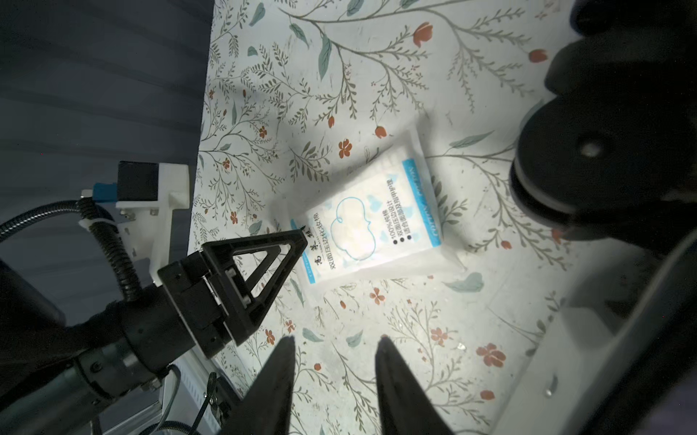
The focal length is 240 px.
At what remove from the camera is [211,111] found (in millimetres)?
376

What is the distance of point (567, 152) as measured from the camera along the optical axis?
4.42 inches

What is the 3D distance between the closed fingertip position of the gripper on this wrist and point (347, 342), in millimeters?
175

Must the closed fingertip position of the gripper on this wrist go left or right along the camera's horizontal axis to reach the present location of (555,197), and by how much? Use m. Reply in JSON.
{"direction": "right", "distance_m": 0.102}

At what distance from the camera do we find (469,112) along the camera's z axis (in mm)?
176

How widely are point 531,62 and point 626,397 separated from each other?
6.64 inches

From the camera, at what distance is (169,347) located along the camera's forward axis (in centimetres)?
17.0

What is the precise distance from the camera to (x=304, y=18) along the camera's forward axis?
0.26 meters

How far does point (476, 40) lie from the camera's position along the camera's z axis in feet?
0.56

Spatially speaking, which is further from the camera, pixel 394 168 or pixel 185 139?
pixel 185 139

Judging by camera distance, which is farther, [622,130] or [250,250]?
[250,250]

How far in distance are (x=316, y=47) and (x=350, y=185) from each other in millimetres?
153

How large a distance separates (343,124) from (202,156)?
0.911ft

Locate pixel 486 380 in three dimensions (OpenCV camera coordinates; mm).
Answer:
(111, 116, 179)

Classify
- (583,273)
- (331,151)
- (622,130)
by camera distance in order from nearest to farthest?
(622,130) < (583,273) < (331,151)

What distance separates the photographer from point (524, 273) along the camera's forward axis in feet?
0.54

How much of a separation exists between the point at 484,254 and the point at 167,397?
70.3 cm

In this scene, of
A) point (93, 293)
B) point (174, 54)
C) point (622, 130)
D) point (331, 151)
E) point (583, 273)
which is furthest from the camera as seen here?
point (93, 293)

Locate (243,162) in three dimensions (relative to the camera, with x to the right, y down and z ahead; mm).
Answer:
(-127, -64, 336)

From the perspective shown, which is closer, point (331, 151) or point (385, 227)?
point (385, 227)

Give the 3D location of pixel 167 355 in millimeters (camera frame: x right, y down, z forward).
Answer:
(-118, 94, 172)

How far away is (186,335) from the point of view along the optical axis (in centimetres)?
17.4

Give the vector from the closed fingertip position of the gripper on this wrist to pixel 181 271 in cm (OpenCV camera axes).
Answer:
(-10.1, -1.4, 6.7)

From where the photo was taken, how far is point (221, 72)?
1.161 feet

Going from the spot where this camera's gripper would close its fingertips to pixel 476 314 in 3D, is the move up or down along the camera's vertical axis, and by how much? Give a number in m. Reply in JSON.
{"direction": "down", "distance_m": 0.021}

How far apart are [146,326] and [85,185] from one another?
0.32 metres

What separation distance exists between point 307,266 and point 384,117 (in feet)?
0.48
